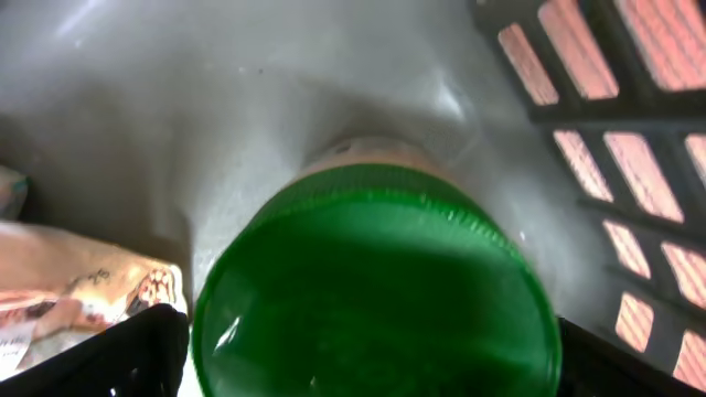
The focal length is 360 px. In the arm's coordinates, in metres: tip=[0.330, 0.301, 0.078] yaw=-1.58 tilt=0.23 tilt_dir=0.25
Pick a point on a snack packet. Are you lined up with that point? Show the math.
Snack packet: pixel (66, 288)
Going straight down, the gripper lands at: (360, 250)
Gap right in the image ≈ -0.094 m
Gap up in the image ≈ -0.001 m
Image right, in the arm's axes = (cos(yaw), sin(yaw)) = (cos(-1.58), sin(-1.58)) = (-0.009, -1.000)
Image up, in the arm's axes = (-sin(yaw), cos(yaw)) = (1.000, -0.009)
Move = gap right · image right + gap up · image up = -0.094 · (-0.009, -1.000) + (-0.001) · (1.000, -0.009) = (0.000, 0.094) m
Goal = tip + move = (0.330, 0.301) + (0.000, 0.094) = (0.330, 0.395) m
Distance to move = √(0.000² + 0.094²) = 0.094 m
Lined up (within 0.02 m)? 0.094 ≥ 0.02, so no
